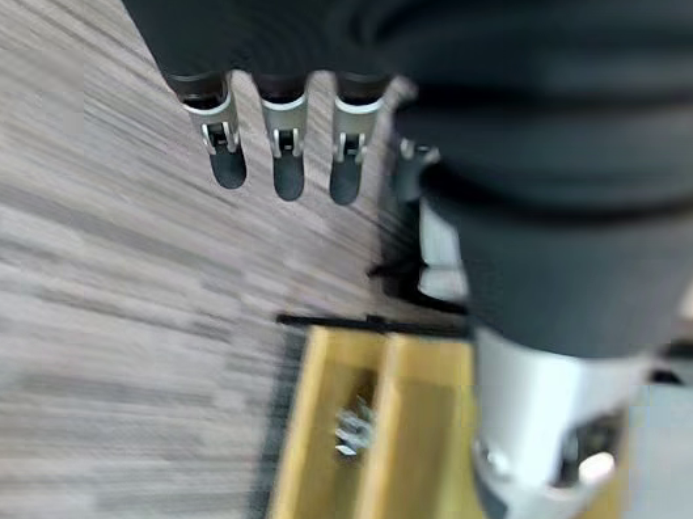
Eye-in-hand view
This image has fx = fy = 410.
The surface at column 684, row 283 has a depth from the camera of 0.066 meters.
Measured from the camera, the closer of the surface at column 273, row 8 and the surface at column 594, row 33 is the surface at column 594, row 33.
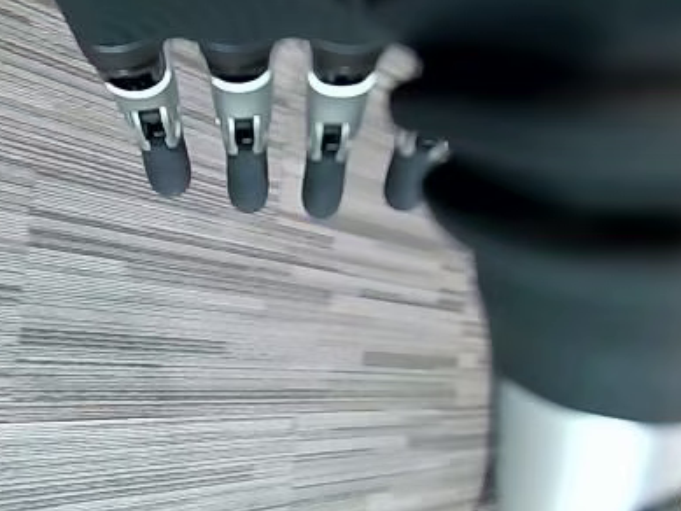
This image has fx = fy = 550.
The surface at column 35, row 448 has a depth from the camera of 0.529 meters.
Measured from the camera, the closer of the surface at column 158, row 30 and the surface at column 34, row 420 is the surface at column 158, row 30.
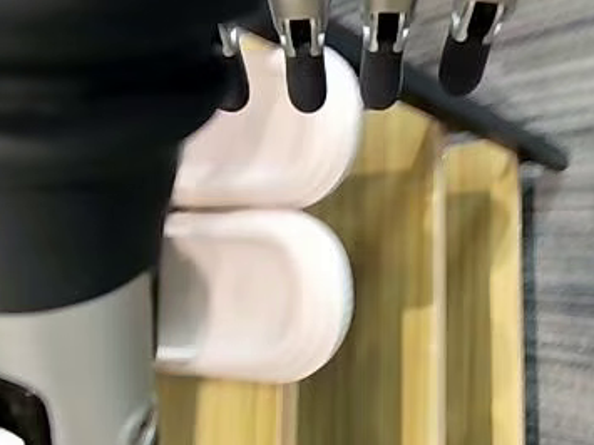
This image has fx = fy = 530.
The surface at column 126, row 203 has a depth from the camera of 0.059 meters.
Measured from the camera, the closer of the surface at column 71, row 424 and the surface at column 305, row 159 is the surface at column 71, row 424.
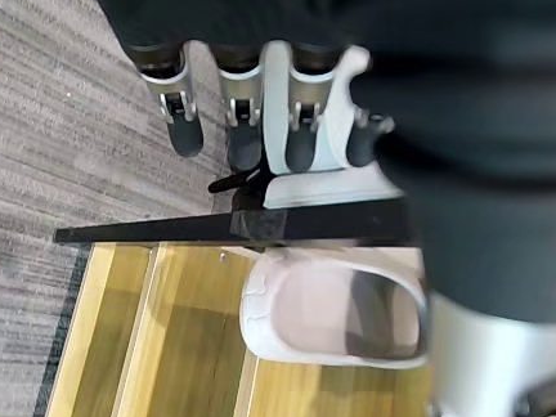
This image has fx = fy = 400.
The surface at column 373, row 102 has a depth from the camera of 0.061 meters.
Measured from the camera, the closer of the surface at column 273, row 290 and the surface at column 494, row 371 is the surface at column 494, row 371.
